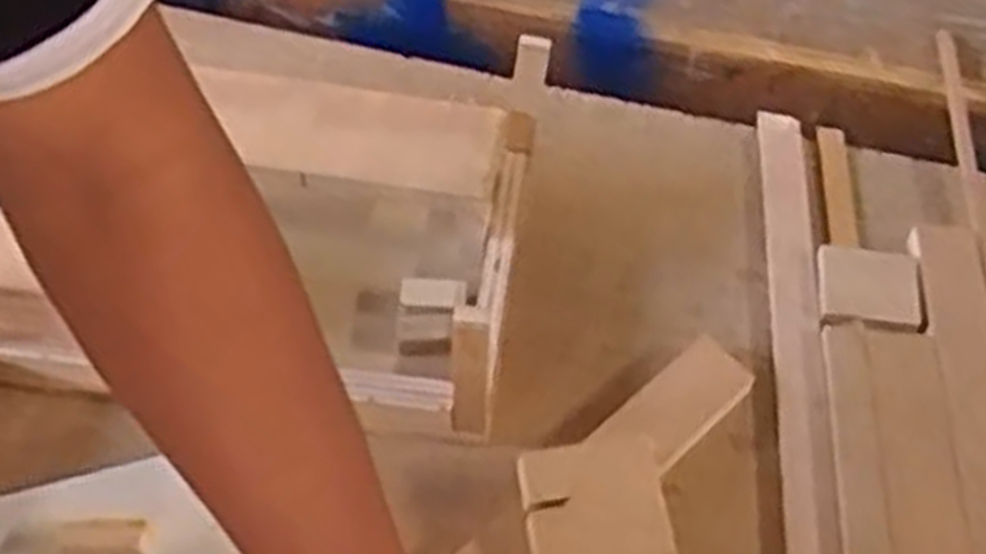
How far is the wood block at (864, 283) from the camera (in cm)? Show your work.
Endpoints: (818, 287), (922, 288)
True size ≈ 6.4 cm
Size in the image = √((922 - 818)² + (288 - 287)²) = 104 px
Focal length ≈ 1140 px
Distance = focal length × true size / size in the image = 1140 × 6.4 / 104 = 70.2 cm
